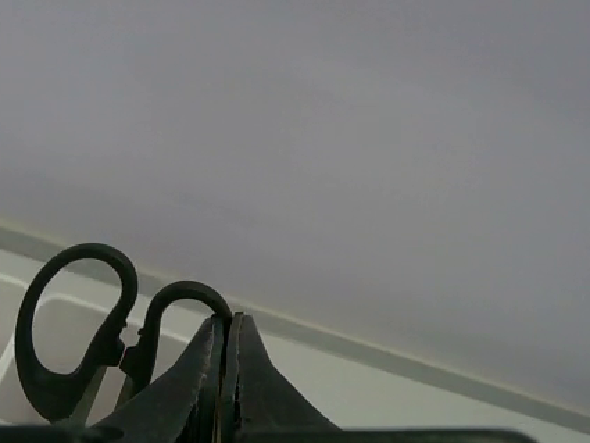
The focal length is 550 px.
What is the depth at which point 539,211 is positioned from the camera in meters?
0.399

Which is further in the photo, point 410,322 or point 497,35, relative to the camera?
point 410,322

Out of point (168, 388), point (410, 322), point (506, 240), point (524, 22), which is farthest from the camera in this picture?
point (410, 322)

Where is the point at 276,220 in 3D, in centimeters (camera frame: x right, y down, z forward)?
(-1.5, -0.1, 42.3)

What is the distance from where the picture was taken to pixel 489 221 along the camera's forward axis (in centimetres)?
40.7

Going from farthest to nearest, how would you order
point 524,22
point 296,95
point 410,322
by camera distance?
point 410,322 > point 296,95 > point 524,22

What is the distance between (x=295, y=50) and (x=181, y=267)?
200mm

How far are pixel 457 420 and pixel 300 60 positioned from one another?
0.289 metres

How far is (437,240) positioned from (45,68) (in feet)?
1.014

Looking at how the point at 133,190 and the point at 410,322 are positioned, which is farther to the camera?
the point at 410,322

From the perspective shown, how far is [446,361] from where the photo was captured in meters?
0.482

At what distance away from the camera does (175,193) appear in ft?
1.375

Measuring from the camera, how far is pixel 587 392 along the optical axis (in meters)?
0.485

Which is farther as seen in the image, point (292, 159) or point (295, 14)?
point (292, 159)

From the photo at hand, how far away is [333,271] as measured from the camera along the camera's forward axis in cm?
44.3

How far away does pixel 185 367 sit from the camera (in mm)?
104

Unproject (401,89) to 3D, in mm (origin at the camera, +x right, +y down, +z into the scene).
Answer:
(67, -84, 364)

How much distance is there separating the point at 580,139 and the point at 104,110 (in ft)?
1.052

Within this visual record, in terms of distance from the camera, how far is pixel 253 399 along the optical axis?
8.8cm

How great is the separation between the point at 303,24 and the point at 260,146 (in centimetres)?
8.7

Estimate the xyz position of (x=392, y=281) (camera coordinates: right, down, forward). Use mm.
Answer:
(76, 48, 442)

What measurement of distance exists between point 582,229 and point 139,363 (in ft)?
1.170

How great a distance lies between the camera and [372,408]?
0.403 meters
